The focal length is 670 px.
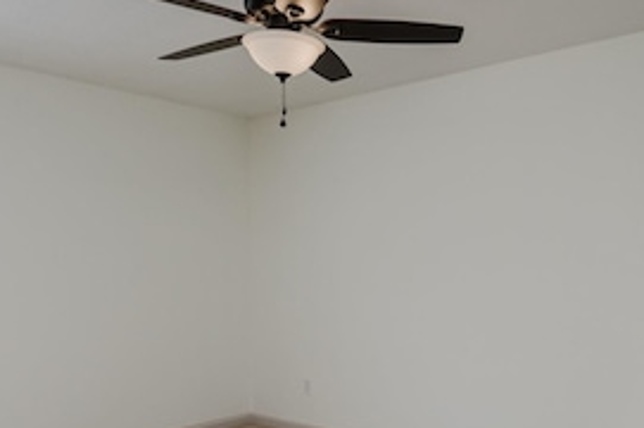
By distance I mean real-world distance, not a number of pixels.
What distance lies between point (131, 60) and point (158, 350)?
2213 mm

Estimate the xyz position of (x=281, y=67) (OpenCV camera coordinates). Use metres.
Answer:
(-0.15, -0.56, 2.79)

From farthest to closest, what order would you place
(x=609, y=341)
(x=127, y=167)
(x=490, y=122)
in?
(x=127, y=167) > (x=490, y=122) > (x=609, y=341)

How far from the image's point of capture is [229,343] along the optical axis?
5.88 metres

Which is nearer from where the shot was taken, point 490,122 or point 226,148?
point 490,122

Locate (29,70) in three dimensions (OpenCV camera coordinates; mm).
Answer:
(-1933, -915, 4818)

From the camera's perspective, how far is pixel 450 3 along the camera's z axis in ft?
11.4

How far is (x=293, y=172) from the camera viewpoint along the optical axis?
5.83 m

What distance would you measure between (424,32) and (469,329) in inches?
95.3

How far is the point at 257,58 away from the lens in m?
2.76

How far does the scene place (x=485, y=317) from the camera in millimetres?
4398

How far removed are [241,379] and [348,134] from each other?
236 cm

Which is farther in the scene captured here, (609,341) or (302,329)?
(302,329)

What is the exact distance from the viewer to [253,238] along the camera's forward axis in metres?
6.15

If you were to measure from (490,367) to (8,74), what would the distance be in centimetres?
374

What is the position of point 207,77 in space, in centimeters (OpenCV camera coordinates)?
(-76, -90, 484)

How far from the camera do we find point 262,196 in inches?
240

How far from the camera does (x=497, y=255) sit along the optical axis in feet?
14.4

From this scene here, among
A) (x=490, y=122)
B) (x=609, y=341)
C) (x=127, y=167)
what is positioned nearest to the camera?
(x=609, y=341)

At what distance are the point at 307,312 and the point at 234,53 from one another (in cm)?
228

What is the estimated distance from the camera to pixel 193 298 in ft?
18.6

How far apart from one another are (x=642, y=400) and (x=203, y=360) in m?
3.53
